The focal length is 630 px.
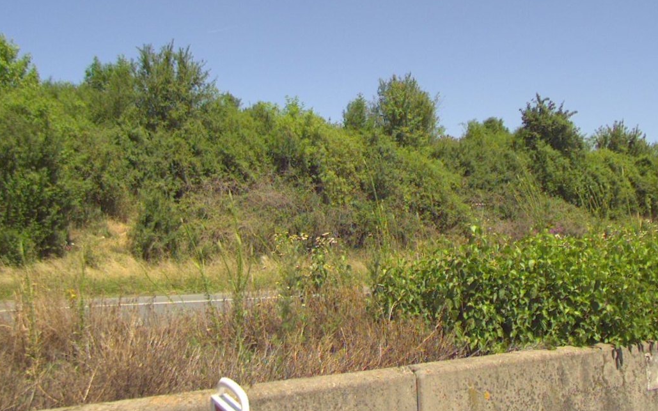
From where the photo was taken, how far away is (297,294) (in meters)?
4.02

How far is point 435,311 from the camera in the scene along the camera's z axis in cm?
371

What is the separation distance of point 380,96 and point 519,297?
130 ft

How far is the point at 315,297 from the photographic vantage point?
13.3ft

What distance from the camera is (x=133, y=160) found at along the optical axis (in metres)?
27.3

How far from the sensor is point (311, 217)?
28487mm

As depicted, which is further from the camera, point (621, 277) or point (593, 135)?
point (593, 135)

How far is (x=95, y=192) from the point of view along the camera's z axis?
25628 millimetres

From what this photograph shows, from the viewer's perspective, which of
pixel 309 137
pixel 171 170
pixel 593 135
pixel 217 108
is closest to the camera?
pixel 171 170

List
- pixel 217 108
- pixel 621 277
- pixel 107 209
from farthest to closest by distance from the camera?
pixel 217 108 > pixel 107 209 > pixel 621 277

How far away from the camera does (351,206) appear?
30.5 meters

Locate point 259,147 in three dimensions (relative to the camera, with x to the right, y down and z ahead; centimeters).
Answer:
(-343, -274, 3082)

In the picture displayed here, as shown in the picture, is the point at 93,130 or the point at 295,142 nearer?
the point at 93,130

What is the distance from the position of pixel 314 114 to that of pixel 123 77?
32.7ft

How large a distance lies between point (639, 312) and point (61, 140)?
24.0 metres

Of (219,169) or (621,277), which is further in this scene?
(219,169)

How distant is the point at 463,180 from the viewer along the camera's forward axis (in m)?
36.4

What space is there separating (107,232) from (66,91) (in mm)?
12502

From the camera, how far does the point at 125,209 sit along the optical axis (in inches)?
957

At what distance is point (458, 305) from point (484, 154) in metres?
36.4

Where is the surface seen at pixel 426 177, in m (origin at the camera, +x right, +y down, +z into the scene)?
(5.12, -1.42, 33.38)

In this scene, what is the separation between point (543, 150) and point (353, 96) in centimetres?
1314

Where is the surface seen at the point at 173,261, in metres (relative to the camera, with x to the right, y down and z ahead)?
(-5.27, 1.82, 21.08)
